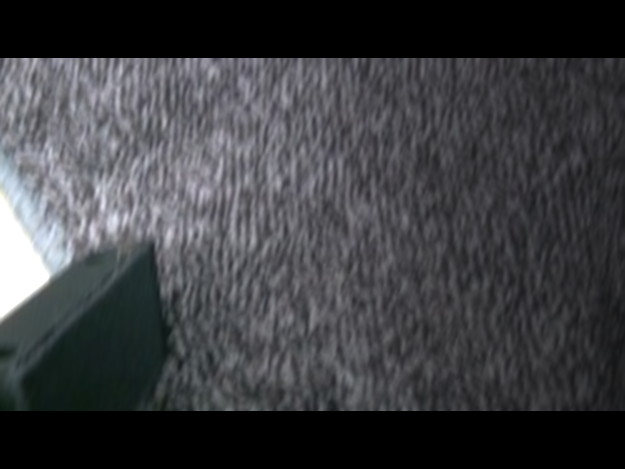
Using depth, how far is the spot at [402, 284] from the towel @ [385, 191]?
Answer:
1.8cm
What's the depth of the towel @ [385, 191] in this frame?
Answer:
9.9cm
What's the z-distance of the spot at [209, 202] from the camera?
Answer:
10.1cm
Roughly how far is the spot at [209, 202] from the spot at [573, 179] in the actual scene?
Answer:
6.7cm
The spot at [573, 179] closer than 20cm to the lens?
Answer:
yep
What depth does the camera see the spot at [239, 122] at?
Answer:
10.6cm
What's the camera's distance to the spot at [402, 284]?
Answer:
9.3cm
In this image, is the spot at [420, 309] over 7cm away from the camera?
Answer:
yep
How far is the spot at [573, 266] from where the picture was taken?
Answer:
9.1cm
